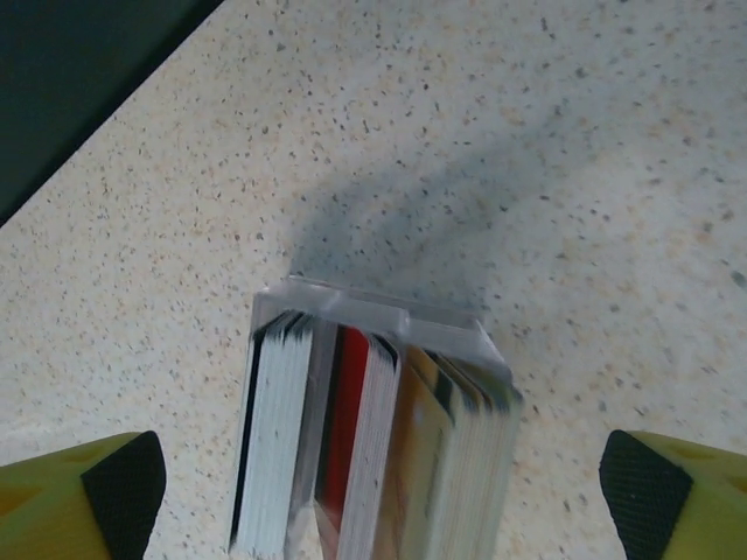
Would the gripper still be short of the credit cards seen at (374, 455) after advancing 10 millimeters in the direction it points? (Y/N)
Y
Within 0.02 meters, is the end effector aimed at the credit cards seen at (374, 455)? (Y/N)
N
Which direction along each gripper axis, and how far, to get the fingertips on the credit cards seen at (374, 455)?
left: 2 millimeters, then down: 31 millimeters, then forward: 29 millimeters
